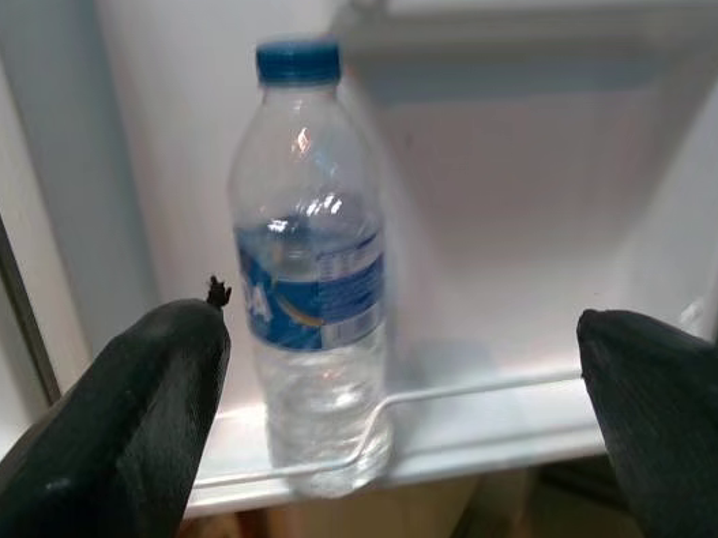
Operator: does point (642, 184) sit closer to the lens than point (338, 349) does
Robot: no
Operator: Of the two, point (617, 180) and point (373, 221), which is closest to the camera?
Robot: point (373, 221)
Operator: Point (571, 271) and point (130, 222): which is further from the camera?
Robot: point (571, 271)
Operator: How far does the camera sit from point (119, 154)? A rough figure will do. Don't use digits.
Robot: twenty-five centimetres
